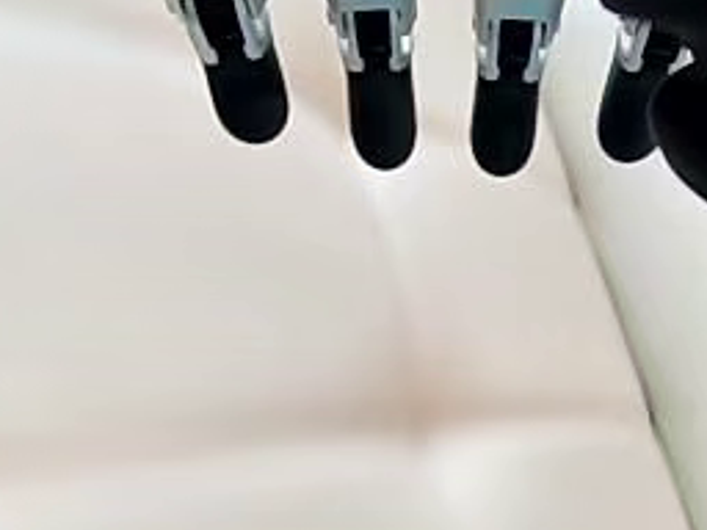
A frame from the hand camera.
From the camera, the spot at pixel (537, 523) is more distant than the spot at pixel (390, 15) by 25 cm.
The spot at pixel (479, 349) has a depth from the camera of 44 cm.
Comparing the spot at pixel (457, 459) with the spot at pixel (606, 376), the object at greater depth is the spot at pixel (606, 376).
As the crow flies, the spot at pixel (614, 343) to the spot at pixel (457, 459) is 19 cm.
